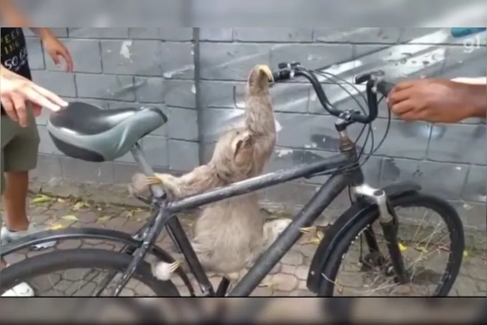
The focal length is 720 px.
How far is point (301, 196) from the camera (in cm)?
237.2
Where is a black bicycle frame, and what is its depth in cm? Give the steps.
Pixel: (239, 189)
Endpoints: (113, 289), (361, 179)
Apparent span = √((361 − 113)² + (289 − 179)²) = 271 px
Real span ≈ 87.2 cm
Distance = focal length × real span ÷ apparent span = 720 × 87.2 ÷ 271 = 231.7 cm
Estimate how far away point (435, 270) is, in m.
2.56
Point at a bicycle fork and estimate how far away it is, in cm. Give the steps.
Pixel: (386, 228)
Endpoints: (365, 184), (405, 283)
Apparent span = √((405 − 365)² + (283 − 184)²) = 107 px
Real span ≈ 35.9 cm
Distance = focal length × real span ÷ apparent span = 720 × 35.9 ÷ 107 = 241.6 cm
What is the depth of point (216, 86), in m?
2.24
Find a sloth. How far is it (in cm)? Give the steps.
Pixel: (228, 166)
Endpoints: (205, 269), (265, 66)
Apparent span = √((265 − 205)² + (269 − 66)²) = 212 px
Real span ≈ 66.1 cm
Distance = focal length × real span ÷ apparent span = 720 × 66.1 ÷ 212 = 224.5 cm
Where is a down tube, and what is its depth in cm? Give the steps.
Pixel: (290, 234)
Endpoints: (235, 296), (344, 175)
Apparent span = √((344 − 235)² + (296 − 175)²) = 163 px
Real span ≈ 52.9 cm
Distance = focal length × real span ÷ apparent span = 720 × 52.9 ÷ 163 = 233.7 cm
